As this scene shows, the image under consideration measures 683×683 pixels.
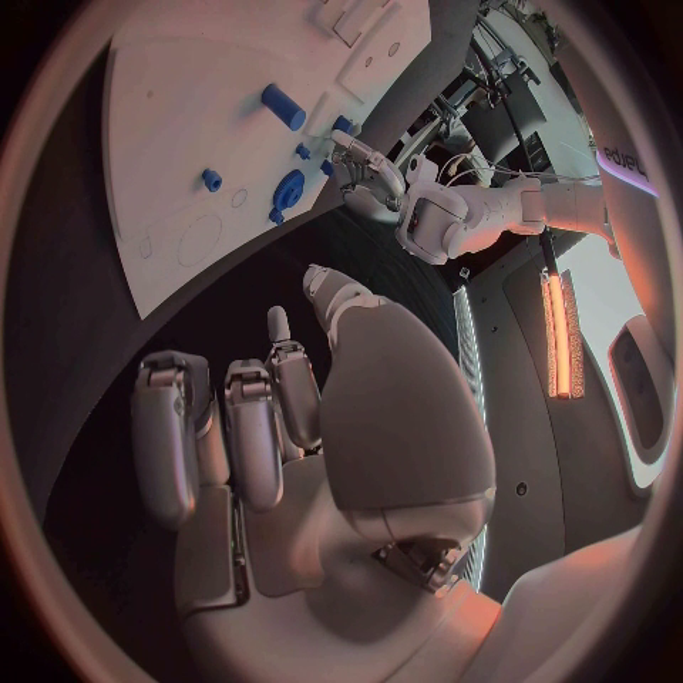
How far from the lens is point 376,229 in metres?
1.655

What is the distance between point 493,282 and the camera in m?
2.052

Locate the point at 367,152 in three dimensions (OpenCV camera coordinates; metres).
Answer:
(0.043, -0.208, 0.213)

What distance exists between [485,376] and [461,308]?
1.111m

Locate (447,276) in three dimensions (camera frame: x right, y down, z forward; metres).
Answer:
(1.710, -0.795, 2.596)

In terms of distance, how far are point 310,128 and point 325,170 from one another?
0.125m

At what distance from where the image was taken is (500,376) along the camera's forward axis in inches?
54.68

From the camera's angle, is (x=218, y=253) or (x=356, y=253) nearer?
(x=218, y=253)

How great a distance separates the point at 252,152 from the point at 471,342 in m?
2.413

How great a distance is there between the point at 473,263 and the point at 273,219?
3.128 metres

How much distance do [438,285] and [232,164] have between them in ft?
8.849

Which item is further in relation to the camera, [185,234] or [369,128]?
[369,128]

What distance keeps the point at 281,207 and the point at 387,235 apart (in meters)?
1.756

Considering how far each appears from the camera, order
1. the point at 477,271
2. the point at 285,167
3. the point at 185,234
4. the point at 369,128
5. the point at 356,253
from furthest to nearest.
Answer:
the point at 477,271, the point at 356,253, the point at 369,128, the point at 285,167, the point at 185,234

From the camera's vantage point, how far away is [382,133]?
37.6 centimetres

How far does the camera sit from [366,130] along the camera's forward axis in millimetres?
314

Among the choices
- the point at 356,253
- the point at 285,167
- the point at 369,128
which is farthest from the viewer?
the point at 356,253

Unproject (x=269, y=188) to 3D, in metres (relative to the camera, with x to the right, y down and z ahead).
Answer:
(-0.097, -0.179, 0.236)

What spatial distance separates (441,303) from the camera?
7.155 ft

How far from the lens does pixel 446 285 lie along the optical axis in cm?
256.4

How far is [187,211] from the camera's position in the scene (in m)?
0.136

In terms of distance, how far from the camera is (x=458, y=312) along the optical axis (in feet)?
7.760

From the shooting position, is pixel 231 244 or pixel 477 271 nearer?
pixel 231 244
